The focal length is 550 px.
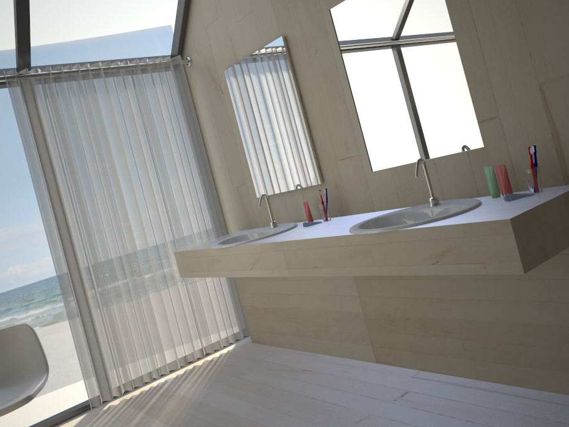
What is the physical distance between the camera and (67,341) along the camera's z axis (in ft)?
42.1

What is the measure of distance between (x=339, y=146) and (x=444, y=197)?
68cm

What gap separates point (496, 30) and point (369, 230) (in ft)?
3.05

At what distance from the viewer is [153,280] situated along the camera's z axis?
363cm

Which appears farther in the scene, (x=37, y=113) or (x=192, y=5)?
(x=192, y=5)

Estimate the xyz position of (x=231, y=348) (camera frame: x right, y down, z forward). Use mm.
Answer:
(-376, 940, 3950)

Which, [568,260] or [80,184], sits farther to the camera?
[80,184]

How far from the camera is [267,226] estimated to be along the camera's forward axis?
3.51m

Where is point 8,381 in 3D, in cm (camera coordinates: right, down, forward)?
(-143, 87, 290)

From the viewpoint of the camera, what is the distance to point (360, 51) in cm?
270

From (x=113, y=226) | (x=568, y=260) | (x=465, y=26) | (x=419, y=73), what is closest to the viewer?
(x=568, y=260)

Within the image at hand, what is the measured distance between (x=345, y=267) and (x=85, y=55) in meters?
12.6

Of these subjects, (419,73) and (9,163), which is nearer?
(419,73)

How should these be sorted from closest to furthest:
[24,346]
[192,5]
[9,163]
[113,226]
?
[24,346], [113,226], [192,5], [9,163]

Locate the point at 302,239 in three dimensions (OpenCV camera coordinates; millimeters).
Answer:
(84, 117, 2553)

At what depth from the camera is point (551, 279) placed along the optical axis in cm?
210

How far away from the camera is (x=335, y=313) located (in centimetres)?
314

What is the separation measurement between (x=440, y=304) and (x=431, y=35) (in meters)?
1.19

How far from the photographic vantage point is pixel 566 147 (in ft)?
6.76

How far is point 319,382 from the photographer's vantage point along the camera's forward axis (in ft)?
9.61

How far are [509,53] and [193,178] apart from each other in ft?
7.63

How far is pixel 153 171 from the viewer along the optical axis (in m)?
3.70

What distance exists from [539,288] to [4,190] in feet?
41.3
